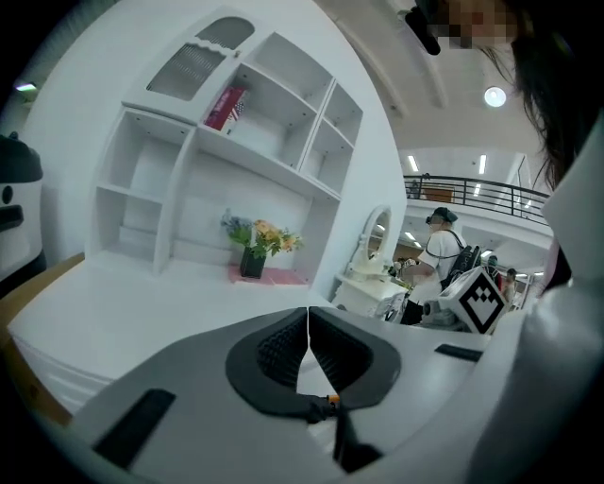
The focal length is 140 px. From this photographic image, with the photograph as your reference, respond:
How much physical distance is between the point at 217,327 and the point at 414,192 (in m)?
5.416

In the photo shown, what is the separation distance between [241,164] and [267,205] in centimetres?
25.3

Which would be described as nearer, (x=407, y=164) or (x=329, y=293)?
(x=329, y=293)

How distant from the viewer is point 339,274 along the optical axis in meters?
1.317

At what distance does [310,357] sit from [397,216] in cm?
230.2

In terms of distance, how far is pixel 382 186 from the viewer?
4.860 ft

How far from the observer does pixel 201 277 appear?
0.483 meters

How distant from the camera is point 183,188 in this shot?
1.502ft

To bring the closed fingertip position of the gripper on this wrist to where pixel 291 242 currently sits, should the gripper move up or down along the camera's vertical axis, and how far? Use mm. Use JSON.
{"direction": "up", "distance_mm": 44}

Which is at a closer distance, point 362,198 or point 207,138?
point 207,138

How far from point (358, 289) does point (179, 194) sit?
1.291 meters

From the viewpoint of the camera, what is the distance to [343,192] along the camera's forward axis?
2.425ft

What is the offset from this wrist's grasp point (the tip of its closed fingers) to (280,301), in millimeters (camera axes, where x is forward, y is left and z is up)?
(431, 98, -191)

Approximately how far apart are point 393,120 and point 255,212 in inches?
222.93

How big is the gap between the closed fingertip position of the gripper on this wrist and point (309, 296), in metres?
0.609

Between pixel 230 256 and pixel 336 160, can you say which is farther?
pixel 336 160

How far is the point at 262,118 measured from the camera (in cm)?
60.8

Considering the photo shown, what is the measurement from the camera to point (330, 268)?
1.234 m

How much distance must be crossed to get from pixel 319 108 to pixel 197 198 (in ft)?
2.311

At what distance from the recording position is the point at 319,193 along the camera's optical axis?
0.729 m

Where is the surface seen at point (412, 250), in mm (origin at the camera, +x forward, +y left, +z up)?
(4518, -4047, -371)

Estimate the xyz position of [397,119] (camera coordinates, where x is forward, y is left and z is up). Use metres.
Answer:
(3.311, -3.081, 3.936)

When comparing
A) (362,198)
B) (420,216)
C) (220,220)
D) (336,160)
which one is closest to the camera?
(220,220)

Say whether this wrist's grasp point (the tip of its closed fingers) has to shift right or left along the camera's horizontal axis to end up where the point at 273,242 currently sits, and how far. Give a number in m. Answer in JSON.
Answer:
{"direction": "left", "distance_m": 0.123}

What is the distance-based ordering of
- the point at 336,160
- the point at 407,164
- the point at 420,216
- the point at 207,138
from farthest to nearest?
the point at 407,164
the point at 420,216
the point at 336,160
the point at 207,138

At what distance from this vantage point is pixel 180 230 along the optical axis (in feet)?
1.740

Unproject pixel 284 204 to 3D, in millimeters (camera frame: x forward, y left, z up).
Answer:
(811, 109, 206)
